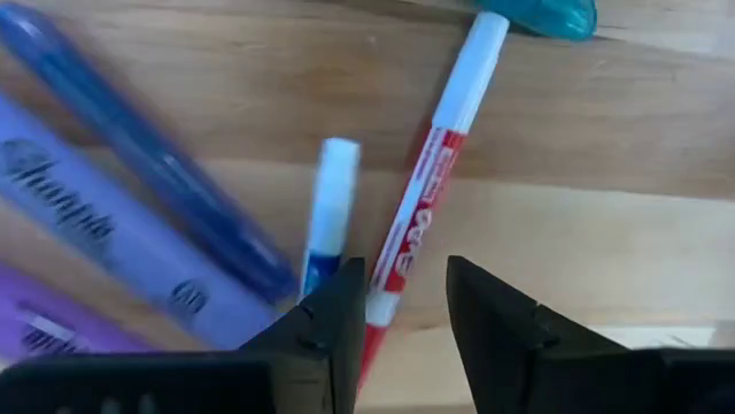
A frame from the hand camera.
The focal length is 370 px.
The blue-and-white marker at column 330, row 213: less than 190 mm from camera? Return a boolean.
True
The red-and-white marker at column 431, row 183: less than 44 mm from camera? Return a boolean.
False
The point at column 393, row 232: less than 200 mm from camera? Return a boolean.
True
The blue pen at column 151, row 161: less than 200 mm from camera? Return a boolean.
True
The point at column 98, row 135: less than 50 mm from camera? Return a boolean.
False
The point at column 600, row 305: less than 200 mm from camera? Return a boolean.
True
